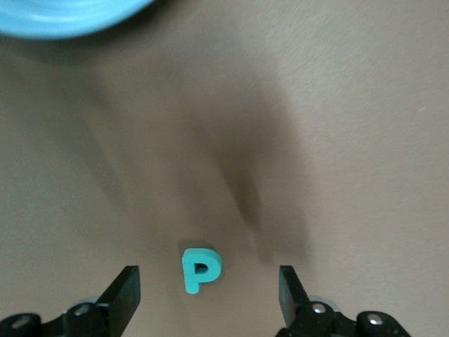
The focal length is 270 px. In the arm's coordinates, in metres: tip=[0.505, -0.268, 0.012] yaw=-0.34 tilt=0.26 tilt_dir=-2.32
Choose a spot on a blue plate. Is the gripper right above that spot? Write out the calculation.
Blue plate: at (30, 19)
Where the gripper would land: (212, 261)
Offset right in the picture ≈ -0.083 m
Offset up in the picture ≈ 0.141 m
Picture right, in the arm's axes = (cos(yaw), sin(yaw)) = (cos(-0.34), sin(-0.34)) = (0.943, -0.333)
Picture up, in the arm's axes = (-sin(yaw), cos(yaw)) = (0.333, 0.943)
Move = offset right · picture right + offset up · picture up = -0.083 · (0.943, -0.333) + 0.141 · (0.333, 0.943) = (-0.031, 0.161) m
Target = tip + move = (0.505, -0.268) + (-0.031, 0.161) = (0.474, -0.107) m
Length of the move = √((-0.031)² + 0.161²) = 0.164 m
Lined up (within 0.02 m)? 0.164 ≥ 0.02, so no
